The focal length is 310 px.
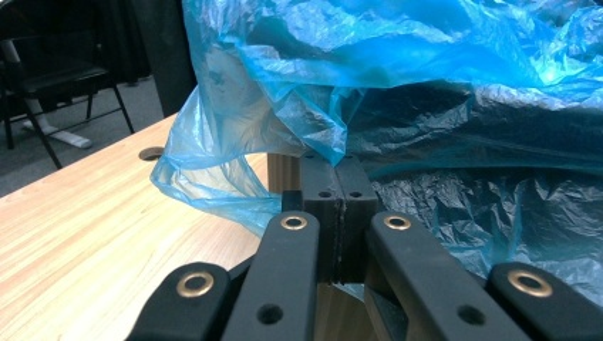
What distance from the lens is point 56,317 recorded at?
0.947 ft

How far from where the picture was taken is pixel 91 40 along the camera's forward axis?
62.90 inches

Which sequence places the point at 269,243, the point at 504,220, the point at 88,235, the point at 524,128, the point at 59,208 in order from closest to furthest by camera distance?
the point at 269,243, the point at 524,128, the point at 504,220, the point at 88,235, the point at 59,208

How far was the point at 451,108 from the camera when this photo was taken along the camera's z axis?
10.5 centimetres

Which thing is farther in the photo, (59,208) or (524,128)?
(59,208)

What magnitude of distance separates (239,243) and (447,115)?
324 millimetres

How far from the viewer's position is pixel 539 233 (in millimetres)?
117

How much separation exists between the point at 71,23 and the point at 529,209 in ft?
6.050

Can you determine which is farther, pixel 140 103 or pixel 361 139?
pixel 140 103

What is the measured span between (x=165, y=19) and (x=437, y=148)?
1543 millimetres

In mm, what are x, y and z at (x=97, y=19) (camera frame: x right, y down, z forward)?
(-981, -729, 1469)

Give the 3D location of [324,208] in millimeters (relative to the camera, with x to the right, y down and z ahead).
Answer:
(6, 10, 84)

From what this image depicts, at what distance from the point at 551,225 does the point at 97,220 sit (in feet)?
1.495

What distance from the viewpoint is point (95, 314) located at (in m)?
0.294

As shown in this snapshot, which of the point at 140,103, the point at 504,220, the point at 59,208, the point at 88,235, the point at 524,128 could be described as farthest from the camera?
the point at 140,103

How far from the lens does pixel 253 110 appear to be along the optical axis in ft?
0.438

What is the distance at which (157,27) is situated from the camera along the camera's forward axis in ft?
4.459

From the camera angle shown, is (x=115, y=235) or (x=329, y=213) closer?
(x=329, y=213)

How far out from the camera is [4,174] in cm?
147.2

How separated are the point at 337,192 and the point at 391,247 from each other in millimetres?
25

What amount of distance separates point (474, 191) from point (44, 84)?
1803 mm

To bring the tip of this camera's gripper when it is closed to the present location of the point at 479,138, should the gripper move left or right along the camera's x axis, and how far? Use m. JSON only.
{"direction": "right", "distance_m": 0.052}

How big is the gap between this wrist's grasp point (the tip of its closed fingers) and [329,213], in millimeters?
30

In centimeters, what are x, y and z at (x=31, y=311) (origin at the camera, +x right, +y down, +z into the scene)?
(-25.6, 13.4, 29.1)

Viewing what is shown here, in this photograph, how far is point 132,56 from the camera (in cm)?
240.4

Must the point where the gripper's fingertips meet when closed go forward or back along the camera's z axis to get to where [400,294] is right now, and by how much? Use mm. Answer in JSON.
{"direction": "back", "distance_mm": 52}

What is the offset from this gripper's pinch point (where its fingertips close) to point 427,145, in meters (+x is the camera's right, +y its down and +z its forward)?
(0.038, -0.017, 0.002)
